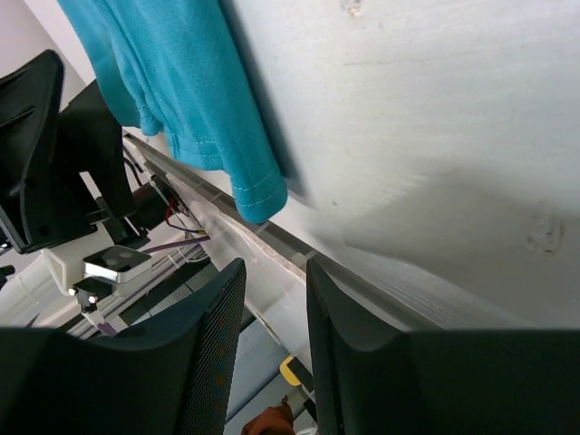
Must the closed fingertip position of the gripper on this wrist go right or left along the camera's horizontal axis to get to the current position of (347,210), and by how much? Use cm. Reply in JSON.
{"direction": "right", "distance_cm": 2.5}

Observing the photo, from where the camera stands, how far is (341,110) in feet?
0.268

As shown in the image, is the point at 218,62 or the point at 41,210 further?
the point at 41,210

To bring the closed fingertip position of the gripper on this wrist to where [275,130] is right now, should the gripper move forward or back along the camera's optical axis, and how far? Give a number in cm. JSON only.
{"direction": "back", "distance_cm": 2.9}

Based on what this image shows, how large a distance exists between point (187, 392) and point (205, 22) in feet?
0.301

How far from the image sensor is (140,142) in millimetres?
513

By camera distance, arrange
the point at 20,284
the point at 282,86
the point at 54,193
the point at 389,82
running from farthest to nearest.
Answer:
1. the point at 20,284
2. the point at 54,193
3. the point at 282,86
4. the point at 389,82

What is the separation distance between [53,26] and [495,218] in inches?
25.50

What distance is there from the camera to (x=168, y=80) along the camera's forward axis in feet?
0.492

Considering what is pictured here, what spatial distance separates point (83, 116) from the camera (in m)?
0.286

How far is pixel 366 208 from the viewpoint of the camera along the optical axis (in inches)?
4.03

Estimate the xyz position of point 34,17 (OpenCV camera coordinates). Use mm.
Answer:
(-460, -370, 633)

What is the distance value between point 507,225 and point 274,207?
8.4cm

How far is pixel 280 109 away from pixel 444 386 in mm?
91

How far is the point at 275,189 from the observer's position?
0.431ft

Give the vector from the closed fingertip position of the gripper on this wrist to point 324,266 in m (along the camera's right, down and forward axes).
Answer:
(0.023, 0.005, 0.025)

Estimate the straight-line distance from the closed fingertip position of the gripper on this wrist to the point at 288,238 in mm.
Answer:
68

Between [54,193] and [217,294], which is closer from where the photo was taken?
[217,294]

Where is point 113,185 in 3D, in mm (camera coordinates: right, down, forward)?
(-148, -32, 297)

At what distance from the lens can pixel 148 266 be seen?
0.307m

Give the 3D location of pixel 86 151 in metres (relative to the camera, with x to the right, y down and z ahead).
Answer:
(-0.170, -0.059, 0.293)

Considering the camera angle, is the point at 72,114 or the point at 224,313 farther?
the point at 72,114

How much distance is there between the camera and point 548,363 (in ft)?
0.103

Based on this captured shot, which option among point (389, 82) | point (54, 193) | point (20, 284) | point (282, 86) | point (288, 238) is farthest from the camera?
point (20, 284)

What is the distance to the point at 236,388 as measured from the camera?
175.79 inches

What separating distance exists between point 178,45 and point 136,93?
106mm

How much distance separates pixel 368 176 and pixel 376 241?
1.08 inches
